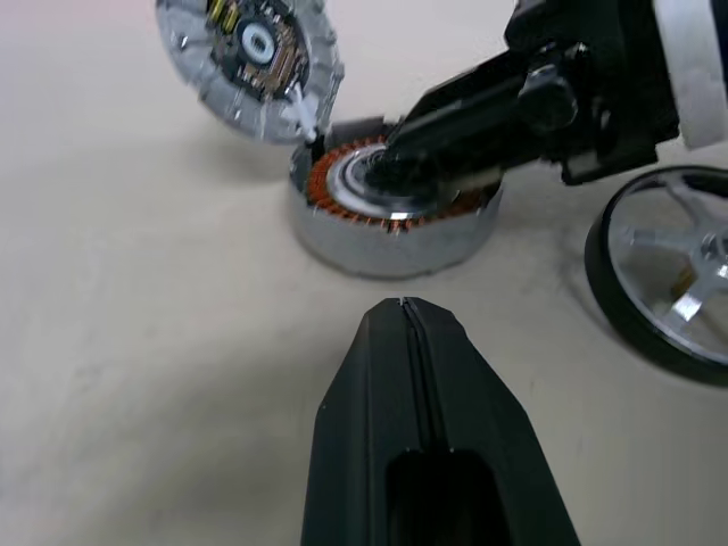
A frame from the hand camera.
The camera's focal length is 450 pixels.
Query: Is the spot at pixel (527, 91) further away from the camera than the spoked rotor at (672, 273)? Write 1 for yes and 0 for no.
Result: 0
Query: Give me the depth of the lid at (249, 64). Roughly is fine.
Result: 20 centimeters.
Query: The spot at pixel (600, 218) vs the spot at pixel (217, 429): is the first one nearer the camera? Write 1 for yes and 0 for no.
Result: 0
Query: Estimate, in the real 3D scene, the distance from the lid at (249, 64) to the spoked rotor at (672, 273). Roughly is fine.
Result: 20 centimeters.
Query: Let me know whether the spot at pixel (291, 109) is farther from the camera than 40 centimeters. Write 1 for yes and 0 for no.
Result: 0
